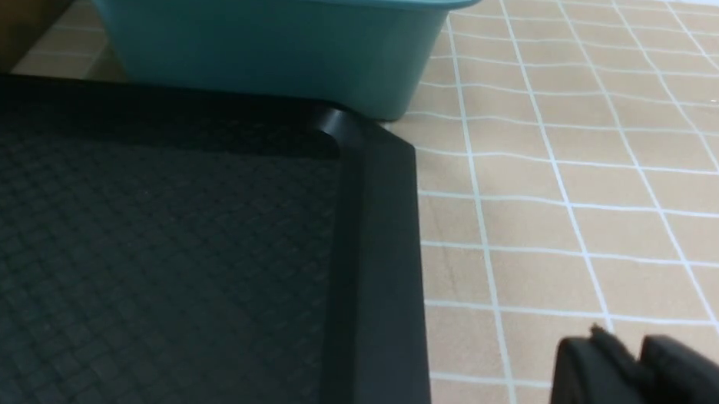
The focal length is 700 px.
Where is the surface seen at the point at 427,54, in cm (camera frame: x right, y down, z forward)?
(3.9, -8.4, 39.9)

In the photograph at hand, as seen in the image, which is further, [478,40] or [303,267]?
[478,40]

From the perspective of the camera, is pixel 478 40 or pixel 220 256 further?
pixel 478 40

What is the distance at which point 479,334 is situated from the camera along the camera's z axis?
0.308m

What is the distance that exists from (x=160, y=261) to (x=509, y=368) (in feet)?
0.536

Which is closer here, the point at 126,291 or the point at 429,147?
the point at 126,291

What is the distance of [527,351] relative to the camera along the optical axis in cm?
30.2

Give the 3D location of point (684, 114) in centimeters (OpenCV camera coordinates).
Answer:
(22.1, -5.9, 47.5)

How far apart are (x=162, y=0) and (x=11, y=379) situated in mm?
201

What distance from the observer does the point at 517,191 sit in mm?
393

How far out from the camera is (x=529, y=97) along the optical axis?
1.574 ft

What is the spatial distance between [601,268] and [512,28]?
283 millimetres

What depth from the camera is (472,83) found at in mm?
489

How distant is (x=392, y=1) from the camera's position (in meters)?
0.351

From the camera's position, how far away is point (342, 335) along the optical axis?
11.20 inches

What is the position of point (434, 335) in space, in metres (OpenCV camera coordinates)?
(0.033, 0.059, 0.306)

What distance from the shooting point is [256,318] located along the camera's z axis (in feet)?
0.981

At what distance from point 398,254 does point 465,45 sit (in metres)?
0.286

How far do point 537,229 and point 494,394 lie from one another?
113mm

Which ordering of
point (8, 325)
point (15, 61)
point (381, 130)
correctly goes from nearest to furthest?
point (8, 325), point (381, 130), point (15, 61)

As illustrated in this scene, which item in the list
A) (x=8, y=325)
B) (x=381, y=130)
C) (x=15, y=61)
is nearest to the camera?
(x=8, y=325)

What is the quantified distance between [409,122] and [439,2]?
4.01 inches

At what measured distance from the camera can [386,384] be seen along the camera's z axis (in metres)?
0.245
